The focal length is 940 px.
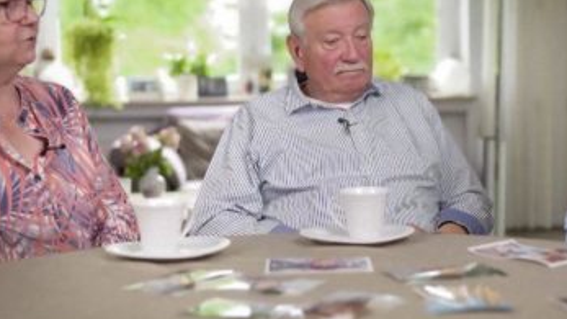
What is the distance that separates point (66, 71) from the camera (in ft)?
18.3

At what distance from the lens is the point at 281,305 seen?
1071mm

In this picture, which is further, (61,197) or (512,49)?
(512,49)

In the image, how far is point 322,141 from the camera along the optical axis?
2138 millimetres

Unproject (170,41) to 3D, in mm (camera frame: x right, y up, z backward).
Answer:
(-705, 740, -5995)

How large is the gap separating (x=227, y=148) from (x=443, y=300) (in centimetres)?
115

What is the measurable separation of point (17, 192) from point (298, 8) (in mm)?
782

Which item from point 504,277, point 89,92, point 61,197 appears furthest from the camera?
point 89,92

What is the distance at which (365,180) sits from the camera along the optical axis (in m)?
2.10

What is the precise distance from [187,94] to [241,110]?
364 centimetres

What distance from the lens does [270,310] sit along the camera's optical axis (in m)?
1.04

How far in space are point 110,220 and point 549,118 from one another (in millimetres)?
4374

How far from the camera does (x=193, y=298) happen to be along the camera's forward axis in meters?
1.13

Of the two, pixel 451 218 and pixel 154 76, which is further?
pixel 154 76

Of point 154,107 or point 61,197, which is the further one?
point 154,107

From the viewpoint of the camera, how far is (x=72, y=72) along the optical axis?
575 cm

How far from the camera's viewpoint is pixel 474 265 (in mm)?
1253

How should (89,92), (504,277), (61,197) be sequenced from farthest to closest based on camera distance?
(89,92)
(61,197)
(504,277)

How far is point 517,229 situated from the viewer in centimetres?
588

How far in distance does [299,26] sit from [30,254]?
2.64 ft

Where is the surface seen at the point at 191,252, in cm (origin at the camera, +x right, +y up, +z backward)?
(-13, -13, -136)

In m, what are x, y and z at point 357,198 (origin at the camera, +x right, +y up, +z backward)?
(0.11, -0.06, -1.43)

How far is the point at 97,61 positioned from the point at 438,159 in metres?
3.67
